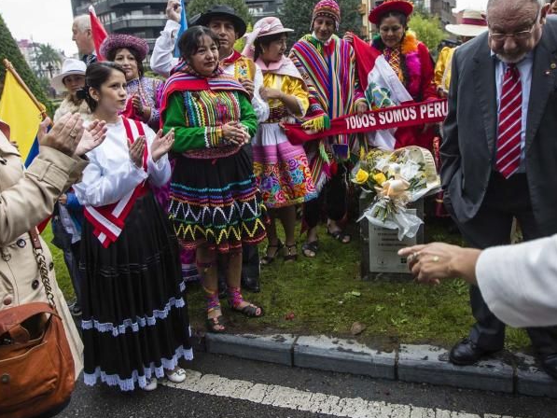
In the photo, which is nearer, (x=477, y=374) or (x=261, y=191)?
(x=477, y=374)

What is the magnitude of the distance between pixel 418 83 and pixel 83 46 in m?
3.64

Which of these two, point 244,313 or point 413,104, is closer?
point 244,313

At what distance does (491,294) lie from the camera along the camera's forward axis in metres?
1.08

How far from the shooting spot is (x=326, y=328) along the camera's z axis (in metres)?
3.52

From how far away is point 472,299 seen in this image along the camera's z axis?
10.0 feet

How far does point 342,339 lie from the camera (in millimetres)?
3350

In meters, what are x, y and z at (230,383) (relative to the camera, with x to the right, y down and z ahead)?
(-0.29, 1.10, 3.20)

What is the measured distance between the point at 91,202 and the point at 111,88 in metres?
0.71

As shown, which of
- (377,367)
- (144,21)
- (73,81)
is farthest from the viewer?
(144,21)

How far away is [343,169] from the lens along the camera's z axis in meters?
5.40

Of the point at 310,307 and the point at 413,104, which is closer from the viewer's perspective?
the point at 310,307

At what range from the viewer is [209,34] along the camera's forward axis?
3401 millimetres

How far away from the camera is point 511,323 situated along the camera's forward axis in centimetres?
105

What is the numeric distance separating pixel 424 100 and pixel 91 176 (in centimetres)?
357

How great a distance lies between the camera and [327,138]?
511 cm

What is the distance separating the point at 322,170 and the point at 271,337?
2.15 m

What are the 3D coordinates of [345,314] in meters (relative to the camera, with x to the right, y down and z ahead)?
(0.52, 0.79, 3.71)

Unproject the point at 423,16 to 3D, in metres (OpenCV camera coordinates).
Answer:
(16.25, -21.62, 51.62)

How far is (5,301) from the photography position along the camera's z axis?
6.05 feet

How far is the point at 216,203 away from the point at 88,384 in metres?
1.39

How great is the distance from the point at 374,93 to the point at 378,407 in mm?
3240

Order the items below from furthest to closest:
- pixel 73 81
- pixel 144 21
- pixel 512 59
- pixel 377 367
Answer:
1. pixel 144 21
2. pixel 73 81
3. pixel 377 367
4. pixel 512 59
